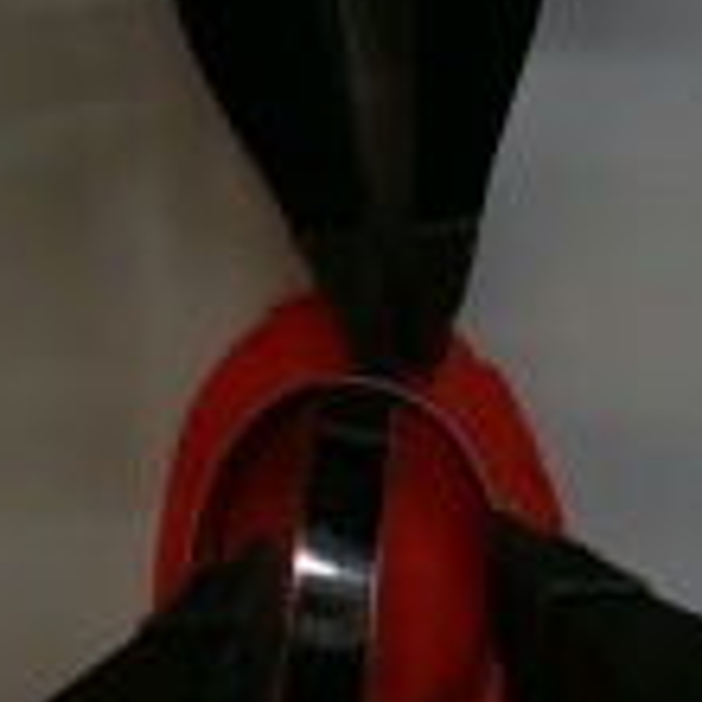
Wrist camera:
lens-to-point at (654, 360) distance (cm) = 20.8
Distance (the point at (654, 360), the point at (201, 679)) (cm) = 13.6
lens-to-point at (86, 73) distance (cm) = 22.0
